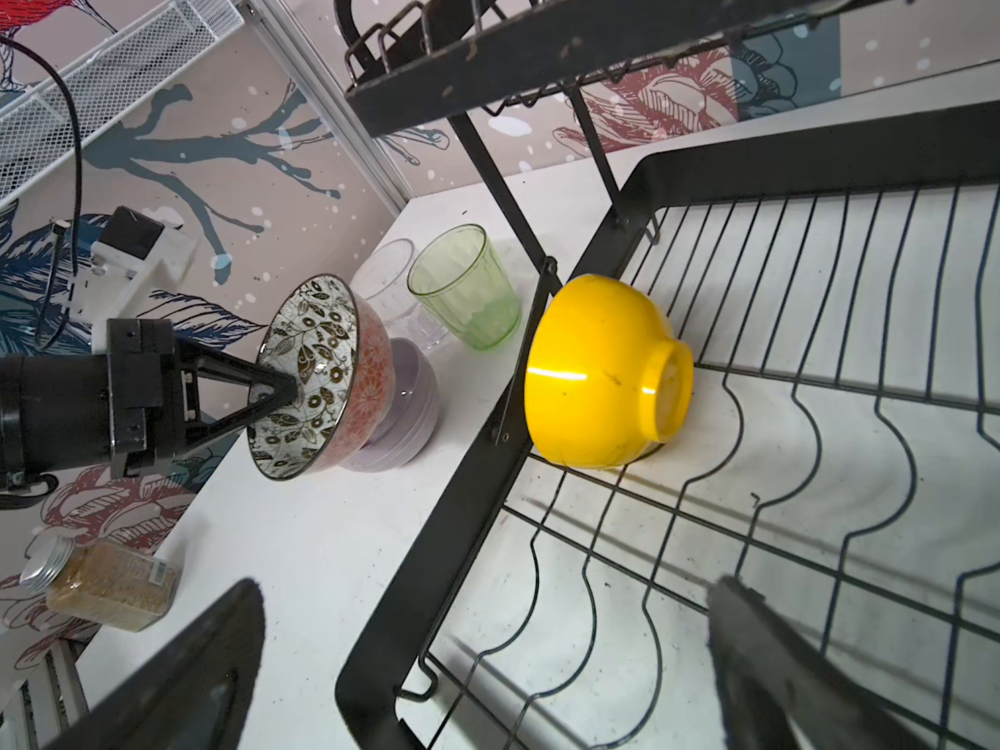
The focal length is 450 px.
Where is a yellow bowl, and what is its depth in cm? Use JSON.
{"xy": [598, 369], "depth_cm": 22.7}
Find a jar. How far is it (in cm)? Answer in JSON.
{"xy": [110, 586], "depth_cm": 41.9}
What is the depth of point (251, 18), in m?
0.630
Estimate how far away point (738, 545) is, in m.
0.235
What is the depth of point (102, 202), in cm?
53.6
